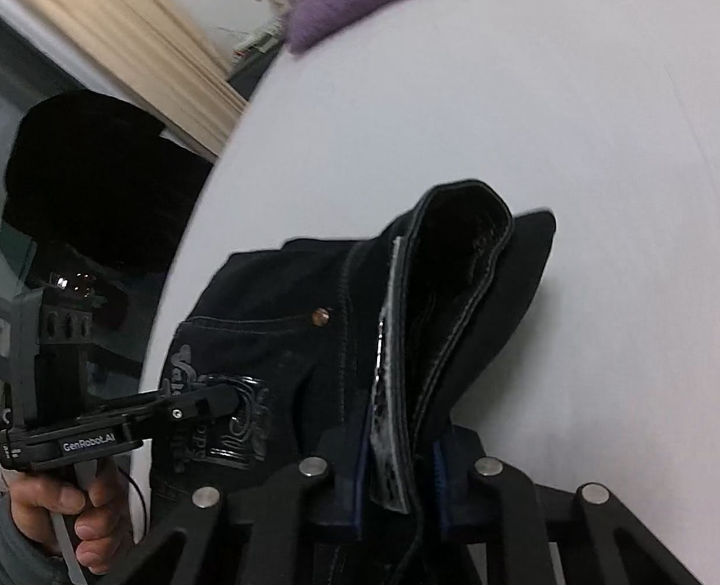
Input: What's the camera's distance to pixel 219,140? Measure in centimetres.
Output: Roughly 165.5cm.
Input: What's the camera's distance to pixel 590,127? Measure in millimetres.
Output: The camera is 238mm from pixel 590,127.
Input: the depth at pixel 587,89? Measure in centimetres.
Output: 25.5cm, roughly.
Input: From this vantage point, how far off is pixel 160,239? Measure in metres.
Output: Roughly 1.059m.
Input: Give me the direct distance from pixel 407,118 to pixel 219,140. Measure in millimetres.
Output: Somewhere around 1610mm.
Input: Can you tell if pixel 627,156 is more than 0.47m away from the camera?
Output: no
